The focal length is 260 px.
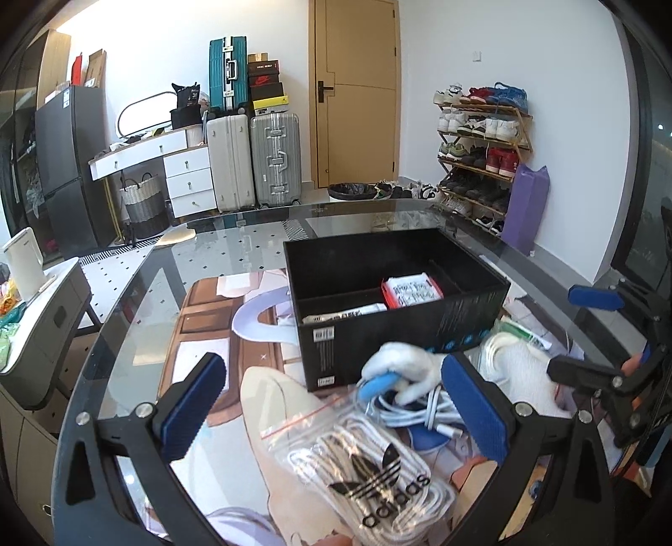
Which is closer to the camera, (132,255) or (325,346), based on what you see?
(325,346)

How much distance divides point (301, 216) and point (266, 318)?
321 millimetres

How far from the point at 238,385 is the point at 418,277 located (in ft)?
0.69

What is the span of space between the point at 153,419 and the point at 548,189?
5.756 feet

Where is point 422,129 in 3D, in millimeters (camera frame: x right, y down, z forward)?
(830, -1416, 2055)

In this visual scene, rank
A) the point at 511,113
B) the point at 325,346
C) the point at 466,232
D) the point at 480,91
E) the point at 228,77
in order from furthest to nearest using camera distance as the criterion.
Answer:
the point at 228,77, the point at 480,91, the point at 511,113, the point at 466,232, the point at 325,346

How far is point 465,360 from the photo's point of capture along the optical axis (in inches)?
3.86

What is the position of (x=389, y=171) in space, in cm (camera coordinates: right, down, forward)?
(59.3, -116.2, 256.3)

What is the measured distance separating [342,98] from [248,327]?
245.0 cm

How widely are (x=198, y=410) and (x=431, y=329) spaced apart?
0.16 metres

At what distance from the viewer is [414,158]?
2.29 meters

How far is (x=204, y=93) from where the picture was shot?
1358mm

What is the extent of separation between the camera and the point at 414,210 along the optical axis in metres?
0.62

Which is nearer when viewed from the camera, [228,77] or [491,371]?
[491,371]

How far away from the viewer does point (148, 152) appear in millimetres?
1292

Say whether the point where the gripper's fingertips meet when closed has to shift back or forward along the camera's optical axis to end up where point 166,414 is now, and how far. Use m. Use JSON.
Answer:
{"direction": "back", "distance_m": 0.072}

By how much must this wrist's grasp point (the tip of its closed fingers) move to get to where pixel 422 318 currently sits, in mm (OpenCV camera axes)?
(61, -7, 41)

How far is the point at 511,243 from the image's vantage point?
1.25m

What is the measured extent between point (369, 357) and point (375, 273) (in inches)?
4.79

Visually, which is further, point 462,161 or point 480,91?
point 462,161

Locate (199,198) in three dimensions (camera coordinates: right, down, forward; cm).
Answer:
(-98.9, -58.8, 164.0)

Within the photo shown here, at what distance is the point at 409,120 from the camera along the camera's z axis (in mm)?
2160

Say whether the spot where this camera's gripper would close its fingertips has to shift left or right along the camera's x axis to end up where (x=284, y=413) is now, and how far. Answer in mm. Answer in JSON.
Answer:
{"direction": "left", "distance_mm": 37}

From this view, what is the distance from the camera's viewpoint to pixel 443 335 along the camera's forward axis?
190 millimetres

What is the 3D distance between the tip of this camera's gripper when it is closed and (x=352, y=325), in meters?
0.03

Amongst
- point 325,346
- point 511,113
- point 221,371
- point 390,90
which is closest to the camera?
point 221,371

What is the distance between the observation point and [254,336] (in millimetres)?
239
